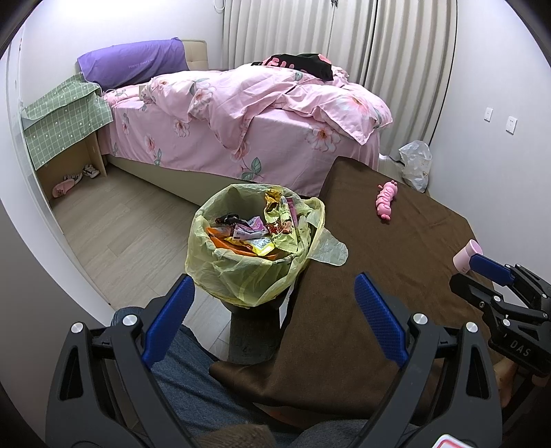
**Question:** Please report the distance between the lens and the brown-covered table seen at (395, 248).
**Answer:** The estimated depth of the brown-covered table seen at (395, 248) from the camera is 346 mm.

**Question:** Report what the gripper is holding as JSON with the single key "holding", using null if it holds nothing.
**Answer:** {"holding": null}

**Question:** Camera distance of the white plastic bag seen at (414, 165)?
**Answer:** Looking through the camera, the white plastic bag seen at (414, 165) is about 1523 mm away.

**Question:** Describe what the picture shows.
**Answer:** A gripper with blue-tipped fingers is above a brown-covered table in a bedroom, with a cream container of colourful packets in front of it and a bed with pink floral covers behind.

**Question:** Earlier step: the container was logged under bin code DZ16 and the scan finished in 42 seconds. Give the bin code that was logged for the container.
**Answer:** The logged bin code is DZ16.

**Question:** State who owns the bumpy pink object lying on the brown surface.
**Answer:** I can't tell from the photo who owns the bumpy pink object.

